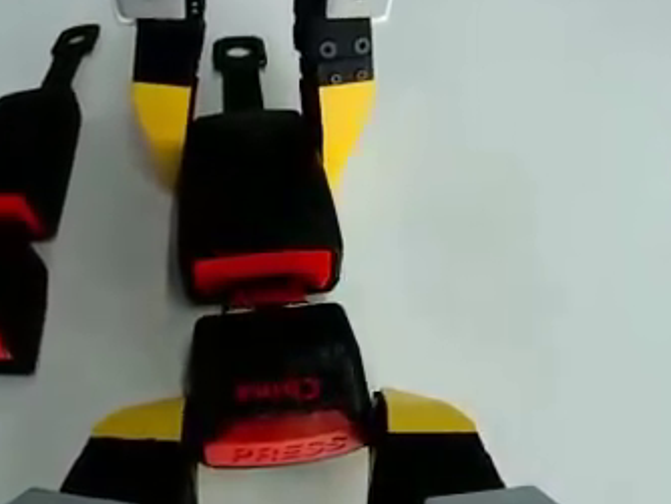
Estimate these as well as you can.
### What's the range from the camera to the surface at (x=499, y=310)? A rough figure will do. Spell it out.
sixteen centimetres

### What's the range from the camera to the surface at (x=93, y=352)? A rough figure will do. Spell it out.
thirteen centimetres

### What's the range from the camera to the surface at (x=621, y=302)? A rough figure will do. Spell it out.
seventeen centimetres

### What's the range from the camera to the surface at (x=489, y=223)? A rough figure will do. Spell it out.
eighteen centimetres

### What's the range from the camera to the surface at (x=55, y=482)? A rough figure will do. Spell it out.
ten centimetres

